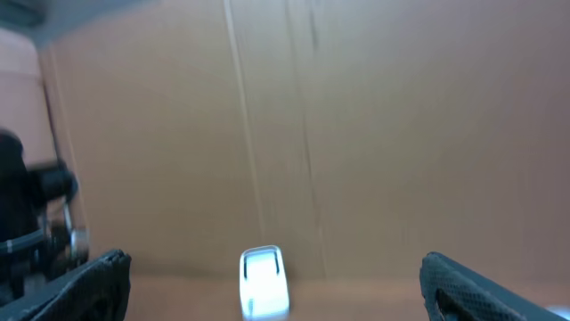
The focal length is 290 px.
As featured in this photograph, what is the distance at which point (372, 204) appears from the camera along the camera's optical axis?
60.0 cm

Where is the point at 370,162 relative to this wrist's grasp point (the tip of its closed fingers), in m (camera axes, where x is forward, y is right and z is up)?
(0.498, 0.182, 0.028)

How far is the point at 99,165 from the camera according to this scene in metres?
0.876

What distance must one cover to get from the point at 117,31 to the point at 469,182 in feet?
3.077

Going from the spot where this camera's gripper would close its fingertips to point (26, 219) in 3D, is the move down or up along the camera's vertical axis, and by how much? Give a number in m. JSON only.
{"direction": "down", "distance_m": 0.052}

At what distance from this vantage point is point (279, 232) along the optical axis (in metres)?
0.681

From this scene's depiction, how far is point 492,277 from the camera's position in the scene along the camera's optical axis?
54.0cm

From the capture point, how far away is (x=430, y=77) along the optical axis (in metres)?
0.538

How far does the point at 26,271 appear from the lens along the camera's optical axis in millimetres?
400

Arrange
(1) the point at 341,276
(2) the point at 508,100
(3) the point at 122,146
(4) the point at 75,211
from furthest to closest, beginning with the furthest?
(4) the point at 75,211, (3) the point at 122,146, (1) the point at 341,276, (2) the point at 508,100

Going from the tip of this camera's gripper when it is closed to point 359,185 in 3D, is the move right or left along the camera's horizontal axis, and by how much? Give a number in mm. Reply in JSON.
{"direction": "right", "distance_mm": 161}

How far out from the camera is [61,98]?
35.65 inches

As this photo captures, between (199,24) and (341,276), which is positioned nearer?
(341,276)

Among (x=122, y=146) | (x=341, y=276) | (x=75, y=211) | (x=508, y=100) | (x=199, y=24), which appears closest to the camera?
(x=508, y=100)

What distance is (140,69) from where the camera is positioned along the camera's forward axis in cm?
78.0

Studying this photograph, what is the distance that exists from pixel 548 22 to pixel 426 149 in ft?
0.893

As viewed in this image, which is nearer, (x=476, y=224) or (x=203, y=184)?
(x=476, y=224)

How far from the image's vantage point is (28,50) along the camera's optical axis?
92.3 cm

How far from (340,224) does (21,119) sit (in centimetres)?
101.7

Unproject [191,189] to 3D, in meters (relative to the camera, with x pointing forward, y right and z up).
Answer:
(0.759, -0.240, -0.079)

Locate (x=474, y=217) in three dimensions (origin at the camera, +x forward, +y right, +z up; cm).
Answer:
(53.9, 36.1, -10.9)

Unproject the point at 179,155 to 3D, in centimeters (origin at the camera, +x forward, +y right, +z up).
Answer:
(76.1, -27.2, 0.9)

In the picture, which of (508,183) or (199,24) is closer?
(508,183)

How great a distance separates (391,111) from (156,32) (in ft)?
2.029

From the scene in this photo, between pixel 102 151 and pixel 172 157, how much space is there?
266 mm

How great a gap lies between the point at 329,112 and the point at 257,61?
0.204 m

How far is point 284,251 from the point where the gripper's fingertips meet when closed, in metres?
0.615
